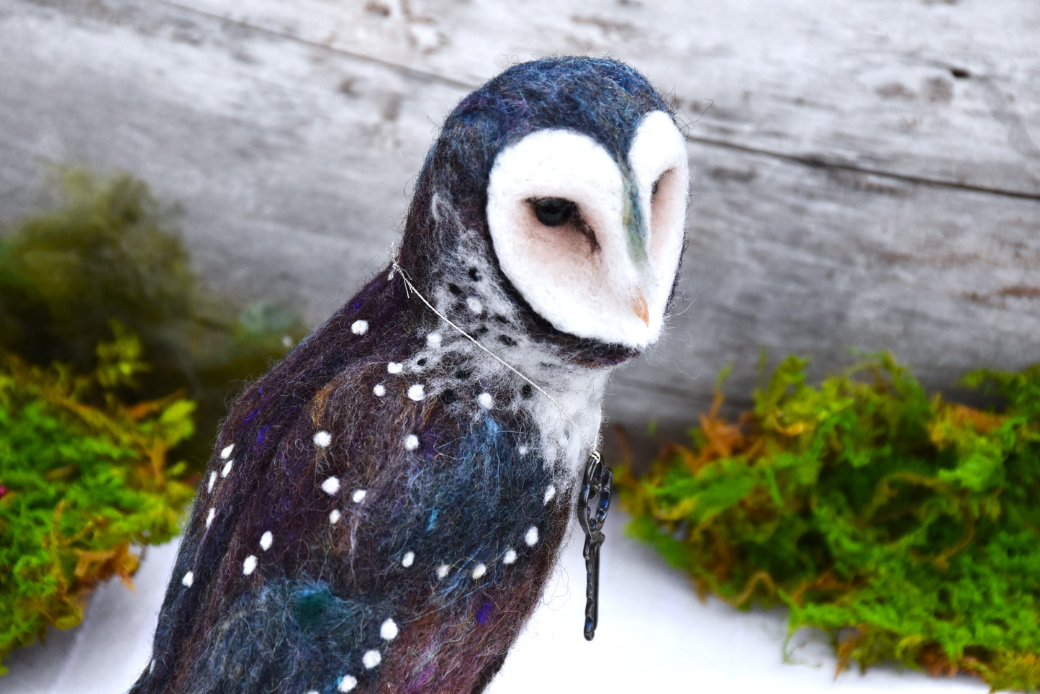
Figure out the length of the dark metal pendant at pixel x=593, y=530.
3.0 centimeters
